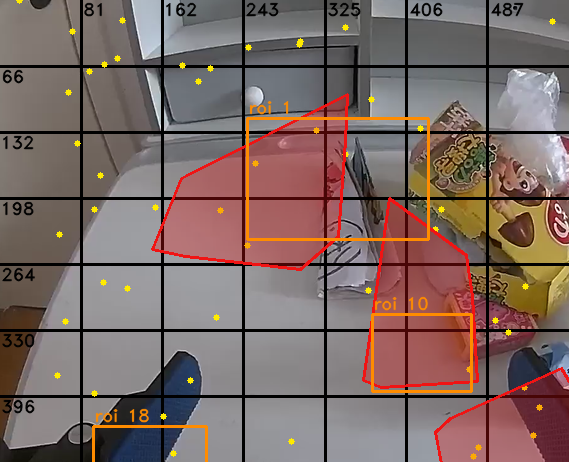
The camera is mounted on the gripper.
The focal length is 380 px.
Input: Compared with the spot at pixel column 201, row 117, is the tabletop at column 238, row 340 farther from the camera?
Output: No
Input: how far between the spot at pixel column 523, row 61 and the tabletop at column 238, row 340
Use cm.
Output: About 56.4 cm
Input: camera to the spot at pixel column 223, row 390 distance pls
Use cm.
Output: About 21.2 cm
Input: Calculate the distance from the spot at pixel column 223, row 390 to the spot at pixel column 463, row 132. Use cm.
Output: About 22.6 cm
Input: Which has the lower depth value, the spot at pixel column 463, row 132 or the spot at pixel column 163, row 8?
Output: The spot at pixel column 463, row 132
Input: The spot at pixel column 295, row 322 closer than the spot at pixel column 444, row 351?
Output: No
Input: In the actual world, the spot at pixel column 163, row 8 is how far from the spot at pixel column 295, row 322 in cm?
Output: About 42.4 cm
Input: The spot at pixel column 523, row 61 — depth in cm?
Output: About 46.3 cm
